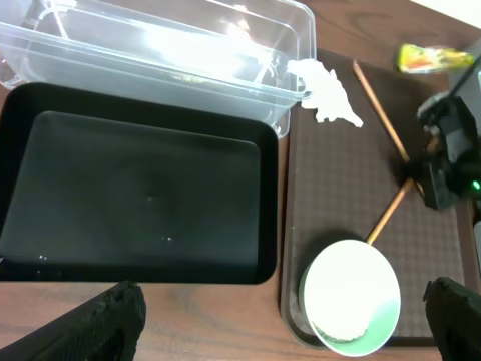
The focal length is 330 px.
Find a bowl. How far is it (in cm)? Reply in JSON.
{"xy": [350, 295], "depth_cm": 38.6}
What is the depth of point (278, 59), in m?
0.454
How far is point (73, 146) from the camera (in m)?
0.346
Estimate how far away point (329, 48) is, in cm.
51.9
